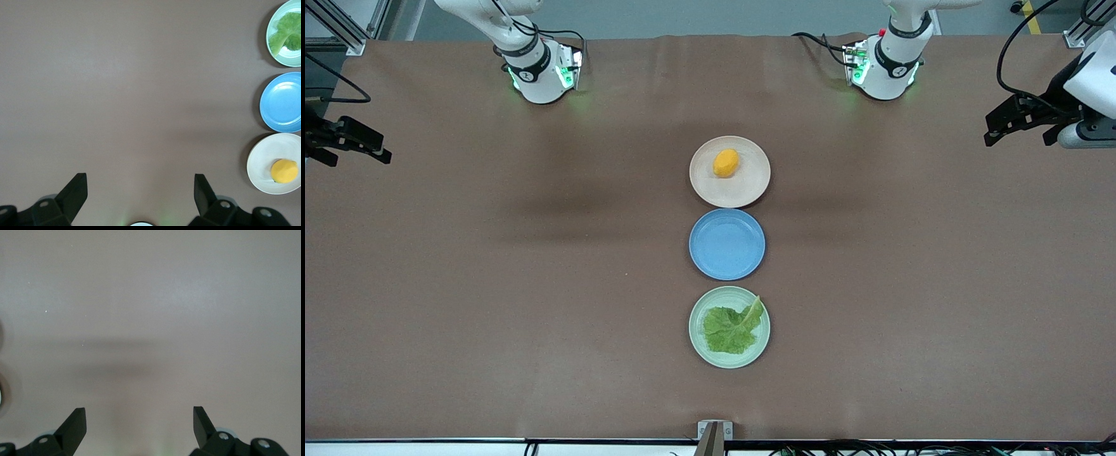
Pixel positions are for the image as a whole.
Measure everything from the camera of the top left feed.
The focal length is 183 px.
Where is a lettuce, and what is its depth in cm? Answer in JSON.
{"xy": [286, 33], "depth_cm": 55.3}
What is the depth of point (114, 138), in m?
0.637
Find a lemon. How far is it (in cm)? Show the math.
Position in the image: (283, 170)
Edge pixels: (284, 159), (284, 183)
Size in pixels = 183 - 159 = 24 px
Real size: about 8.0 cm
Depth = focal length * real size / size in pixels = 183 * 8.0 / 24 = 61.0 cm
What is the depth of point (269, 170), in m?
0.637
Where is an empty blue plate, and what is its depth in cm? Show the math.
Position in the image: (283, 101)
Edge pixels: (280, 75), (280, 131)
Size in pixels = 131 - 75 = 56 px
Real size: about 18.6 cm
Depth = focal length * real size / size in pixels = 183 * 18.6 / 56 = 60.8 cm
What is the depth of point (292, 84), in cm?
58.9
